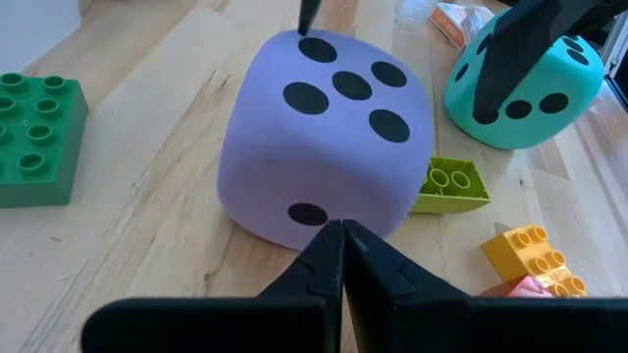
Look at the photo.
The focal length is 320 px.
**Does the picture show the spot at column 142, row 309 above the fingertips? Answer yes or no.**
No.

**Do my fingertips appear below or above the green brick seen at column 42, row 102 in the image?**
In the image, the fingertips are below the green brick seen at column 42, row 102.

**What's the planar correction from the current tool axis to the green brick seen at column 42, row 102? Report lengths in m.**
You'd move 0.139 metres to the left and 0.039 metres up.

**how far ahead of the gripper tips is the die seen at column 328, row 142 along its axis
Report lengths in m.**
It's 0.008 metres.

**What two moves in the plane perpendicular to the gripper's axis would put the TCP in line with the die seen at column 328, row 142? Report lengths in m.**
The alignment correction needed for the die seen at column 328, row 142 in the gripper's own frame is 0.006 metres to the left and 0.030 metres up.

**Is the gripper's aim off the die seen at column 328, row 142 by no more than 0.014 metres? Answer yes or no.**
No

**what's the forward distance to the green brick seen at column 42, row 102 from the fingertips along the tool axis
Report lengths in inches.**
About 2.1 inches.

